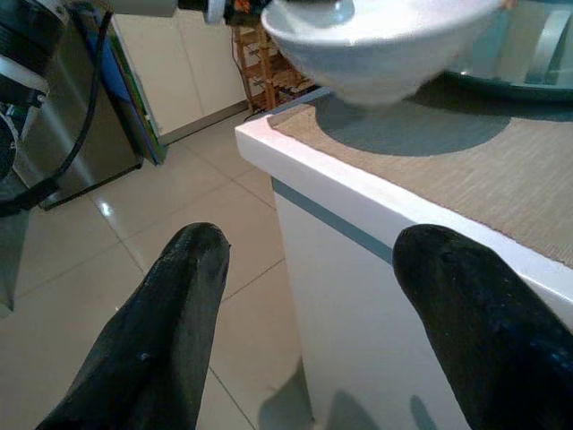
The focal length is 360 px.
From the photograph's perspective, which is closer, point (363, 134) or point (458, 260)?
point (458, 260)

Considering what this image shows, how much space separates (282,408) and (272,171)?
720 millimetres

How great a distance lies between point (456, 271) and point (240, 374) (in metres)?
0.95

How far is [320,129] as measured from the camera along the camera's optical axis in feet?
1.05

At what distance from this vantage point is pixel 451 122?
302 millimetres

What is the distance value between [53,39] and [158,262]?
26.8cm

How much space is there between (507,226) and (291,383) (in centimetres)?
81.2

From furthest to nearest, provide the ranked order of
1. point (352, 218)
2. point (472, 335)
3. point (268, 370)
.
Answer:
point (268, 370) > point (352, 218) > point (472, 335)

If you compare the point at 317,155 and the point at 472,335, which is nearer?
the point at 472,335

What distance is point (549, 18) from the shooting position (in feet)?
0.89

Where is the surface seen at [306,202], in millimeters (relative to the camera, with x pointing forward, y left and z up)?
(352, -19, 7)

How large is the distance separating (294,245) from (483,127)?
0.768 feet

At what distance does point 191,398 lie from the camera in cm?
6.9

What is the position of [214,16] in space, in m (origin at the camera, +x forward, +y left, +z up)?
(0.293, 0.058, 0.156)

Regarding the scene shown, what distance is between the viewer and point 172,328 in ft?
0.21

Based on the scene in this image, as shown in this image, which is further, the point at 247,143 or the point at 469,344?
the point at 247,143

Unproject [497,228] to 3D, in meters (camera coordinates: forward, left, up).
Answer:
(0.205, -0.119, -0.011)

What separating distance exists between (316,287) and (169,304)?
38.6 centimetres

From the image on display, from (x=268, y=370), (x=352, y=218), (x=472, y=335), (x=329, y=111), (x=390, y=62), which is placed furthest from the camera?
(x=268, y=370)

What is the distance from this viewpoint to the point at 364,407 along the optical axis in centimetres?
51.9

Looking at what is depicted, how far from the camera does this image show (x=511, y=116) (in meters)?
0.30

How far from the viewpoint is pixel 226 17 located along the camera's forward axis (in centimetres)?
30.0

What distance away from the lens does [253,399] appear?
2.890 ft
